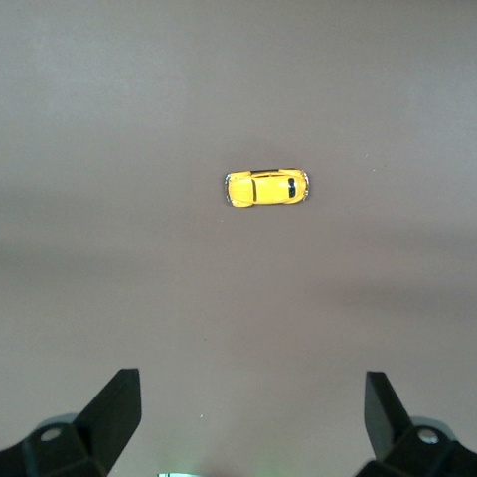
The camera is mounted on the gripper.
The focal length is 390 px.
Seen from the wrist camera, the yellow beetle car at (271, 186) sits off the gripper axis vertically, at 0.09 m up.
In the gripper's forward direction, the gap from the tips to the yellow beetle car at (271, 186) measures 0.35 m.
